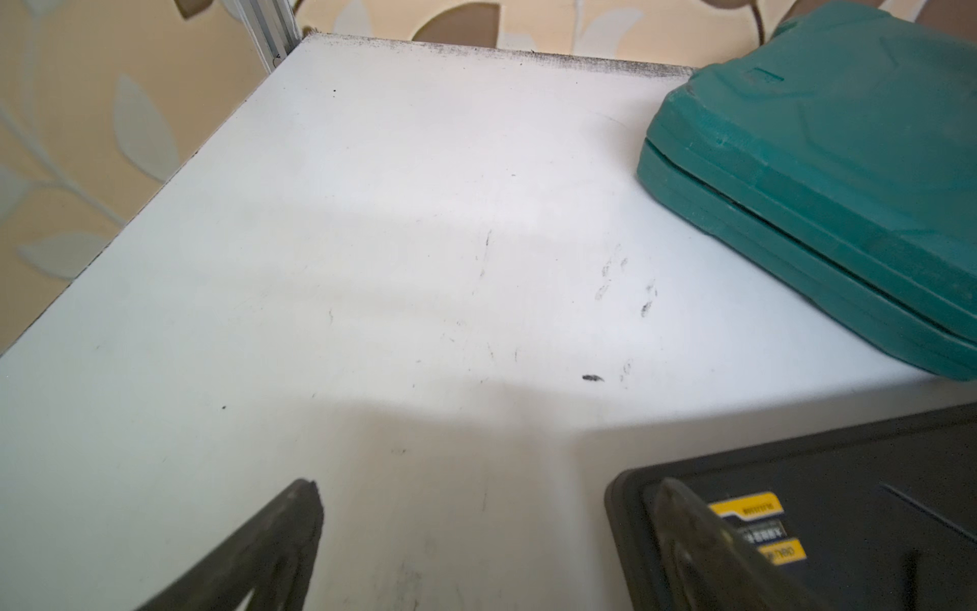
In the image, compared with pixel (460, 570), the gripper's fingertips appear higher.
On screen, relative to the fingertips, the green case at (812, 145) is higher.
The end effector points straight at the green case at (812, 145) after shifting 158 millimetres right and 78 millimetres up.
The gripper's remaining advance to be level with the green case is 119 millimetres.
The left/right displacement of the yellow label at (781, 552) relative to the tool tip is 91 millimetres right.
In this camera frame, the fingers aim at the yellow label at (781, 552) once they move down.
